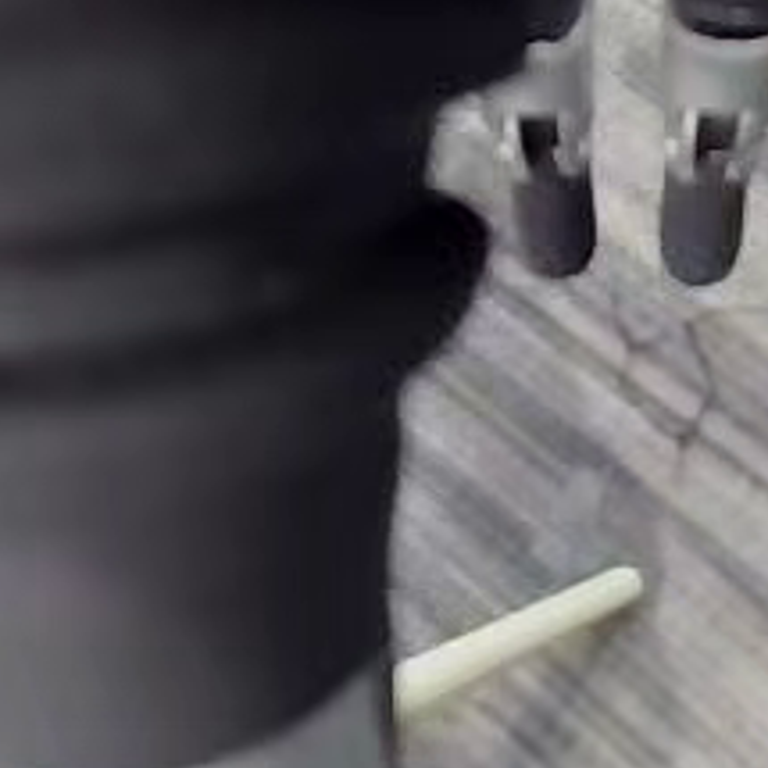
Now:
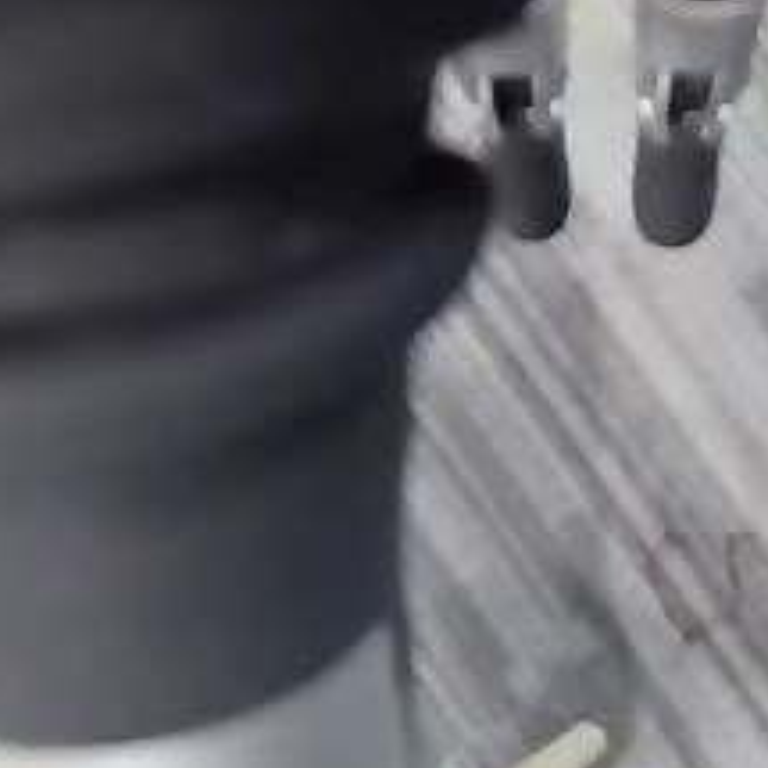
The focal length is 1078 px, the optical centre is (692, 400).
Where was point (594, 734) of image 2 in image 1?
[626, 575]
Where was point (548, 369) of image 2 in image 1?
hidden
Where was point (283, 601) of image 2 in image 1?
on the gripper
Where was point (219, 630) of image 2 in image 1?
on the gripper
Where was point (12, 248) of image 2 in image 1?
on the gripper
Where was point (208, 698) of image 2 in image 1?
on the gripper
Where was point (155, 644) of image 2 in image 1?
on the gripper
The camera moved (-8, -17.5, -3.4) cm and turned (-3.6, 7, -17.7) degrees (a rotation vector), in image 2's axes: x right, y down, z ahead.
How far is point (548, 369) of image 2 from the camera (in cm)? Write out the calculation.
In image 1: hidden, so can't triangulate
Estimated depth ≈ 66.1 cm
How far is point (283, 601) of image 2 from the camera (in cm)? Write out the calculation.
In image 1: it moves with the camera, so can't triangulate
Estimated depth ≈ 5.8 cm
